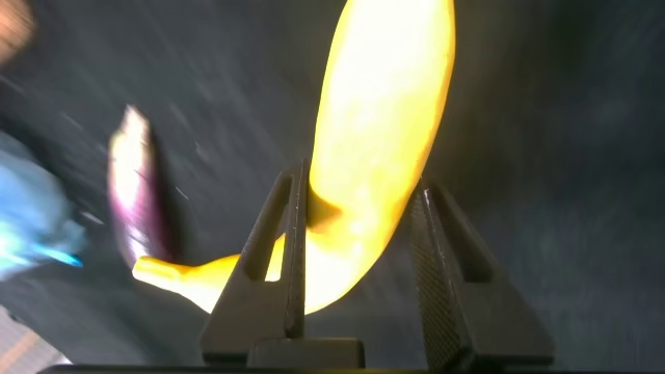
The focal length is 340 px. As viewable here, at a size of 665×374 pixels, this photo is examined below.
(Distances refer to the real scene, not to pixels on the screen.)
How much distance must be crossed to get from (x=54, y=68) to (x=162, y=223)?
148 millimetres

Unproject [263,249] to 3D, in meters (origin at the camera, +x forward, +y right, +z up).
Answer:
(0.090, -0.018, -0.016)

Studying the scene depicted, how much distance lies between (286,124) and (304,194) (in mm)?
131

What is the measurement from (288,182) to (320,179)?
11 mm

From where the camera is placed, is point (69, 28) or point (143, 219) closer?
point (69, 28)

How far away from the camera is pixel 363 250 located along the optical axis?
0.120 metres

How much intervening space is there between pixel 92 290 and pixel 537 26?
56.2 centimetres

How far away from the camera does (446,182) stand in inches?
8.64

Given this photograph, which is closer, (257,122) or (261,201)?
(257,122)

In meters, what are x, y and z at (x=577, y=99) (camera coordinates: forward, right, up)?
(0.171, 0.126, 0.047)

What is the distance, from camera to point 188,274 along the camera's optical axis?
6.48 inches

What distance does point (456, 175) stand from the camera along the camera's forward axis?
0.214 m

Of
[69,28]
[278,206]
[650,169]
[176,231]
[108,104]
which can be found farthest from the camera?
[176,231]

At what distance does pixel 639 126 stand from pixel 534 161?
48 millimetres

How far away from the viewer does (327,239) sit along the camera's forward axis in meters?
0.120

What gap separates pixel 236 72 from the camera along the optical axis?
21.9 centimetres

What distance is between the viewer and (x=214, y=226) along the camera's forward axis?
0.313 meters

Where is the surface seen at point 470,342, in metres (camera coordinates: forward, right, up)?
(0.066, 0.027, -0.030)

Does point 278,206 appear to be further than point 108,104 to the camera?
No

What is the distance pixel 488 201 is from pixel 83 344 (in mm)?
704

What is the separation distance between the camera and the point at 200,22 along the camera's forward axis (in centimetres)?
20.6

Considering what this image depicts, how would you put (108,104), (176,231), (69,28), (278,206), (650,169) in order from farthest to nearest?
(176,231) → (108,104) → (69,28) → (650,169) → (278,206)

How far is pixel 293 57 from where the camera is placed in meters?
0.202
